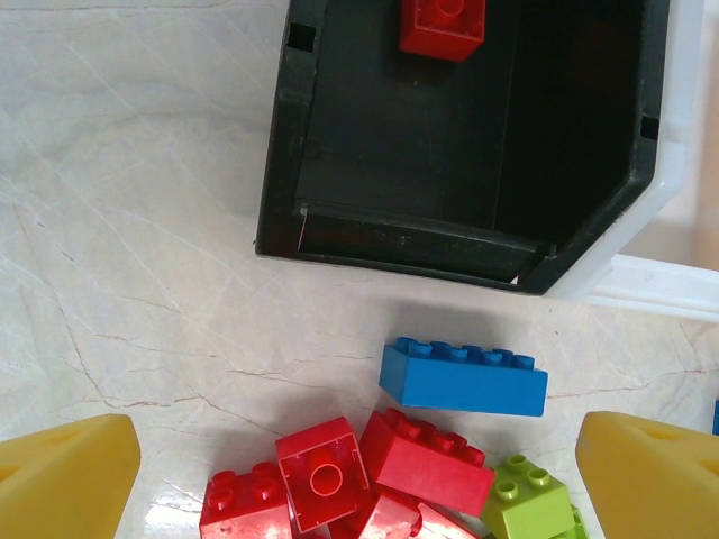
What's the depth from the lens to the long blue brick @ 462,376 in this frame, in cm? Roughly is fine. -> 17
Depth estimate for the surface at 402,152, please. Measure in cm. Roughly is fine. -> 20
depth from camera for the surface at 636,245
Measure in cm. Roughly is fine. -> 23
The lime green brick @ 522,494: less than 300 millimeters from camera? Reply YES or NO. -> YES
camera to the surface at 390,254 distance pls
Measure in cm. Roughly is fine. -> 17
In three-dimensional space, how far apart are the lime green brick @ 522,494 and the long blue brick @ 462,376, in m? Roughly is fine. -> 0.06
